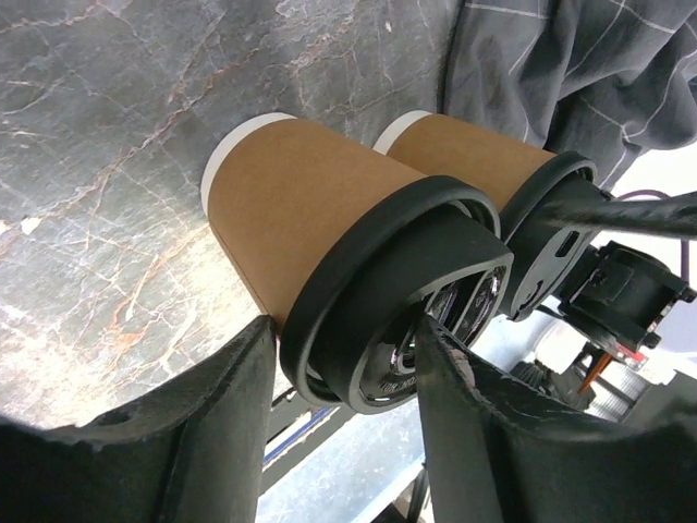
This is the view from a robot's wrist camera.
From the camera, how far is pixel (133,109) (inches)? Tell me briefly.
6.1 inches or so.
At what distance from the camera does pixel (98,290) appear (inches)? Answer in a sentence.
Its depth is about 7.3 inches.
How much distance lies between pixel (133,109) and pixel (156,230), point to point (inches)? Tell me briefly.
~2.0 inches
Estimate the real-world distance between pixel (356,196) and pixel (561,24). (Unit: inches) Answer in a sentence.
It's about 8.8 inches.
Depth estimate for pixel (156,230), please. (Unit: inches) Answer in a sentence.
I'd say 7.4 inches.
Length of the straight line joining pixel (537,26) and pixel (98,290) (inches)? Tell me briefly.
Roughly 10.5 inches in a straight line.
